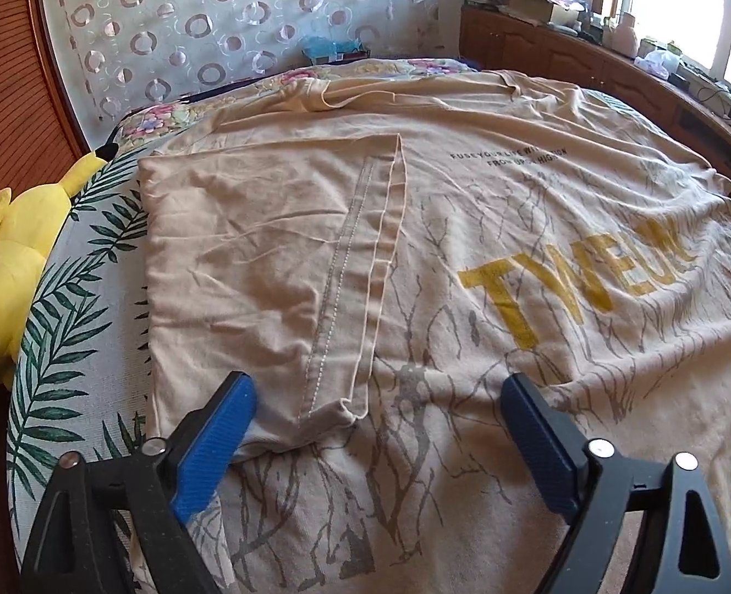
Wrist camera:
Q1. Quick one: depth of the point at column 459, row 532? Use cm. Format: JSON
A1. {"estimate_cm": 8.5}

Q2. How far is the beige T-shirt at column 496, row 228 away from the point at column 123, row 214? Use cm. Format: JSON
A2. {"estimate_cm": 24.5}

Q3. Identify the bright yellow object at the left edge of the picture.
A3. A plush toy

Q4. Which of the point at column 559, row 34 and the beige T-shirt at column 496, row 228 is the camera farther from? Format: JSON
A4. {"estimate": "point at column 559, row 34"}

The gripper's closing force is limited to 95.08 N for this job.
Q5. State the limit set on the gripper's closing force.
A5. 95.08 N

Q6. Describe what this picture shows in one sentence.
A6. Two gripper jaws with blue pads reach over a beige T-shirt with a partly folded section, spread out on a bed with a leaf-patterned cover.

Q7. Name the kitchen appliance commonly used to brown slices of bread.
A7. A toaster

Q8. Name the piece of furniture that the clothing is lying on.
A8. A bed

